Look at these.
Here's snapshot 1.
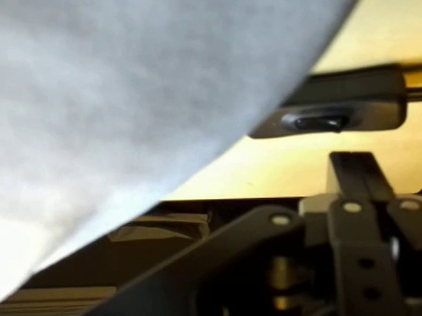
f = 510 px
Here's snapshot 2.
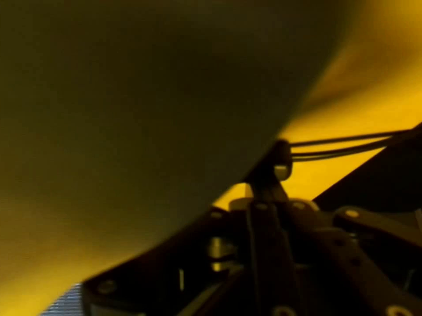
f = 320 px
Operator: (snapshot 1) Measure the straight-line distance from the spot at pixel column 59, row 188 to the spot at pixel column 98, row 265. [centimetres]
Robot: About 229.2cm.
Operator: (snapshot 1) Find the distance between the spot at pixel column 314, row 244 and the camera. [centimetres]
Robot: It's about 12.0cm away.
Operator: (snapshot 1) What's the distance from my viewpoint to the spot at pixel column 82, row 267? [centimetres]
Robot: About 226.6cm.
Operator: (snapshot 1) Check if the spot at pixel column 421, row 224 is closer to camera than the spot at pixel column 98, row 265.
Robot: yes
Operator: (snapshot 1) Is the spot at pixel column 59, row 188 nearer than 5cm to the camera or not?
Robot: no
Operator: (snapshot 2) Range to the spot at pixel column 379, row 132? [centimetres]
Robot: I'd estimate 16.7cm.
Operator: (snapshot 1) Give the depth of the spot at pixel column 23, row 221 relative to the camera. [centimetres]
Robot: Approximately 7.7cm.
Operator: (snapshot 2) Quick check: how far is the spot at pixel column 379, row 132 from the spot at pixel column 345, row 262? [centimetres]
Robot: Estimated: 10.1cm.
